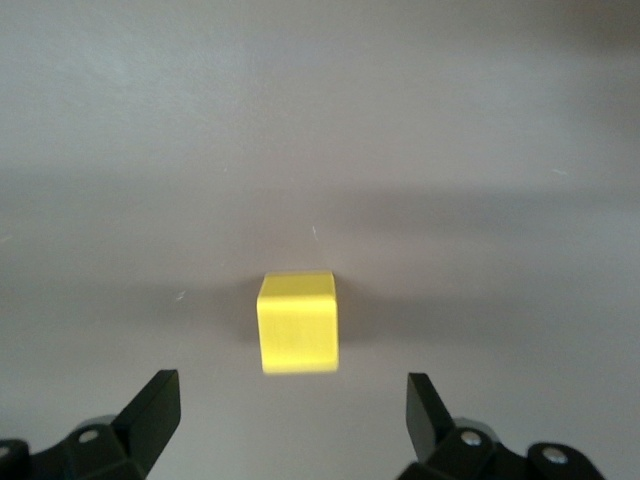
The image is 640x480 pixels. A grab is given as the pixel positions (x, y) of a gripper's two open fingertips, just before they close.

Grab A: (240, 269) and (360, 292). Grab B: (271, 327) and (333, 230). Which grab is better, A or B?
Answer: A

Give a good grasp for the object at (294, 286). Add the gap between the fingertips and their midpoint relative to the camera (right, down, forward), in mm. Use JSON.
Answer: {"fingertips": [[250, 317], [351, 311]], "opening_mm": 72, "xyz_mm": [-15, 52, 276]}

